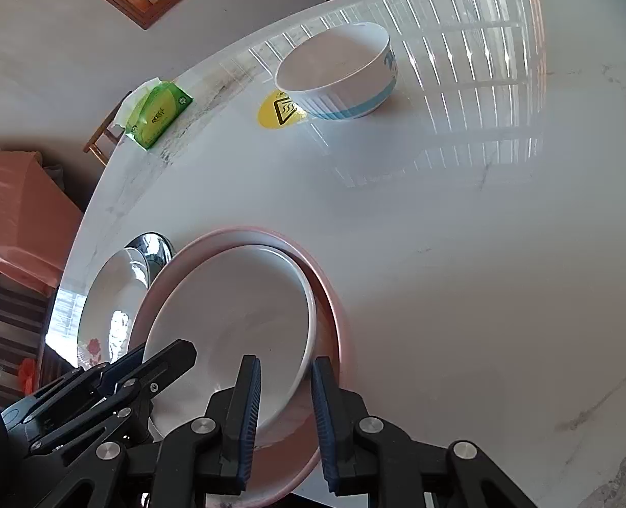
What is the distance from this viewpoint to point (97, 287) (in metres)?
0.336

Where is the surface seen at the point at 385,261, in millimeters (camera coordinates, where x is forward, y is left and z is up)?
(210, -50, -4)

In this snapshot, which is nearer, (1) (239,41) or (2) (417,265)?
(2) (417,265)

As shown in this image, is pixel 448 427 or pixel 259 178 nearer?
pixel 448 427

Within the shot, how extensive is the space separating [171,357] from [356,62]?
0.313 m

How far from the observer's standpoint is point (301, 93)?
0.234 m

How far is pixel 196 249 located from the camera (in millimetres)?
177

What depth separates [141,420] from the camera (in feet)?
0.353

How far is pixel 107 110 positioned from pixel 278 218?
175.3cm

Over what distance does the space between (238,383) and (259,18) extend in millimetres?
1286

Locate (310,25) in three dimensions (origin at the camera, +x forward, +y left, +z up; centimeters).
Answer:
(43.2, -0.6, 39.1)

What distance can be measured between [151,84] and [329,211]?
49.3 cm

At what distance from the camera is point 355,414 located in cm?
8.2

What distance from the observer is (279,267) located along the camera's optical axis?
0.160 metres

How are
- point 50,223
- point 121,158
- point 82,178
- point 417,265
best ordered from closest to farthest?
point 417,265, point 121,158, point 50,223, point 82,178

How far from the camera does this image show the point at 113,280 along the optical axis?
336 millimetres

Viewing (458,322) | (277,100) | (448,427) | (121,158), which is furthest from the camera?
(121,158)

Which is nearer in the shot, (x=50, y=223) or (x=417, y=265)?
(x=417, y=265)

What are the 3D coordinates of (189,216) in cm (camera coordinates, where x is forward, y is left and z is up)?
(35.0, 14.4, 4.7)

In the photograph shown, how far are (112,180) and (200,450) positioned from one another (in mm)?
710

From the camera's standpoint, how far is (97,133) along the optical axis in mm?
1262

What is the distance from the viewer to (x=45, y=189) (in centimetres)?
158.4

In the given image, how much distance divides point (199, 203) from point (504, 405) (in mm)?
352
